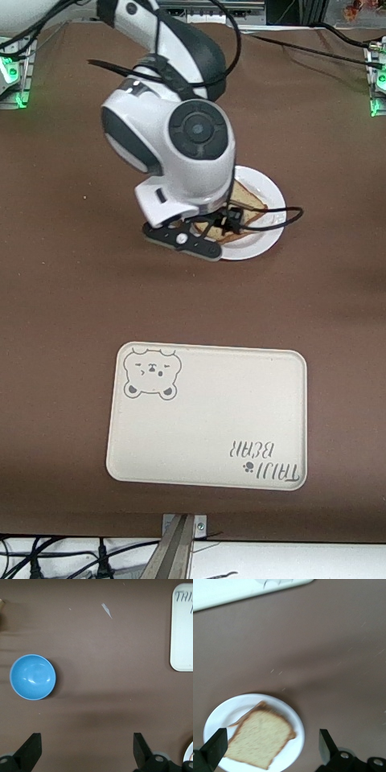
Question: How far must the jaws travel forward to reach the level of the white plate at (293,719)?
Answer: 17.3 centimetres

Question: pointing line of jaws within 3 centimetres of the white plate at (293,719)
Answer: no

